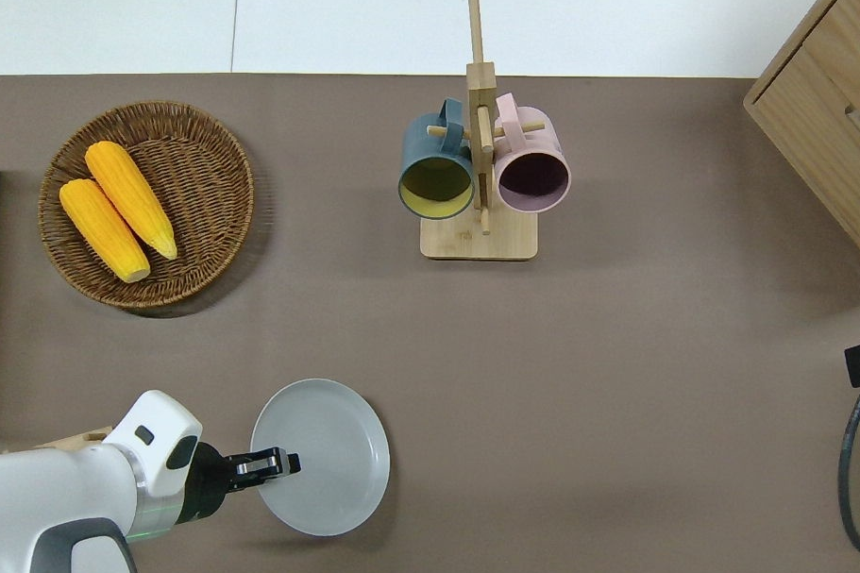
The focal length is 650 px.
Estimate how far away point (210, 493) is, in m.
0.61
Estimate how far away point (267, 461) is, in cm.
66.0
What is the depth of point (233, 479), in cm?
64.2
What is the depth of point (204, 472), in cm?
61.1
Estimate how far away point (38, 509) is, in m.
0.47
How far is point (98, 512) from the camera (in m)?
0.51
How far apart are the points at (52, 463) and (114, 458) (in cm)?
5.0
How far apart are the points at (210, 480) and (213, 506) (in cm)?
2.8
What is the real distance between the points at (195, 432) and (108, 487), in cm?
7.6
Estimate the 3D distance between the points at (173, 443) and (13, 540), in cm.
12.9
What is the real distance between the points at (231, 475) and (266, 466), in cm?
3.4
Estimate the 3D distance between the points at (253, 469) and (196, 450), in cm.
5.9
